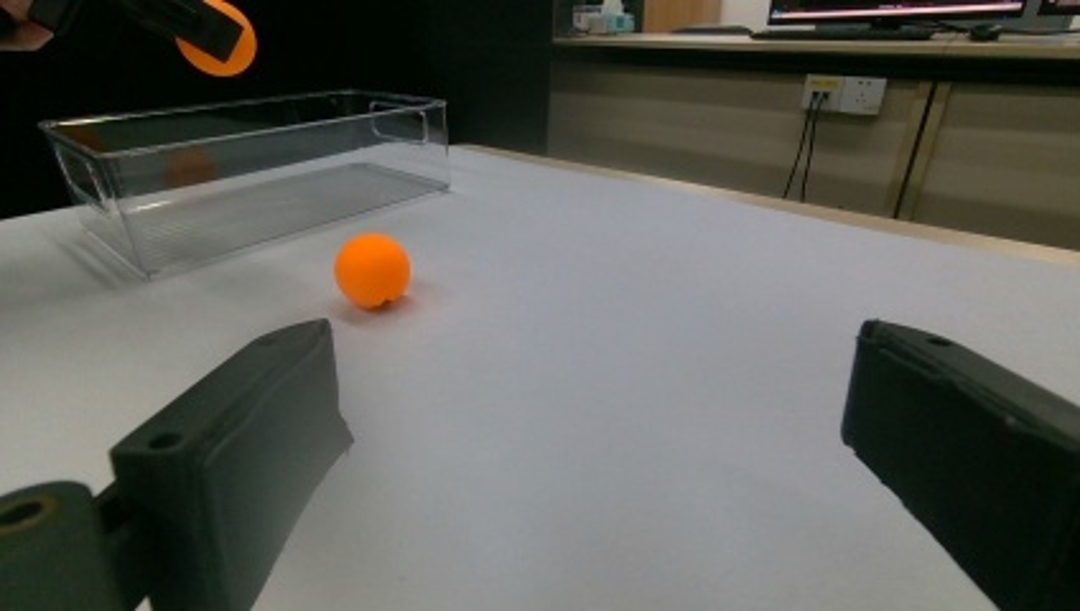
What distance separates the loose ball located at (373, 271) from the camera (centimetres)? Just the number.

28.4

What distance separates the held ball located at (243, 52) from the camera (centimetres)? Just the number.

30.6

In the real world, how wide is the loose ball located at (373, 271) (centimetres)? Just the number.

3.9

what's the real distance the loose ball located at (373, 271) to the held ball located at (243, 52)
Use centimetres. Just the number.

14.9

